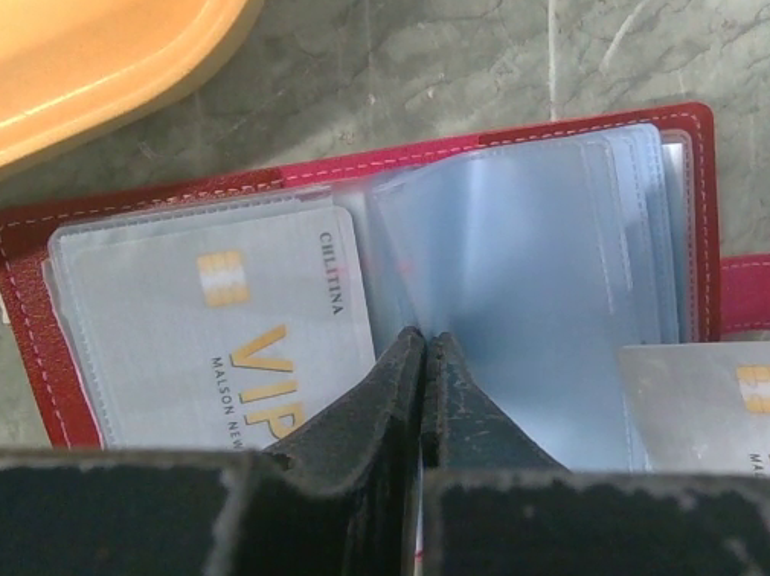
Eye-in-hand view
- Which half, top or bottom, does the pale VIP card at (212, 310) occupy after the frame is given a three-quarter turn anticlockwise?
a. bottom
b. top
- b
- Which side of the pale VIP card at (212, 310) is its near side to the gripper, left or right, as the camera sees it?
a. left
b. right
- b
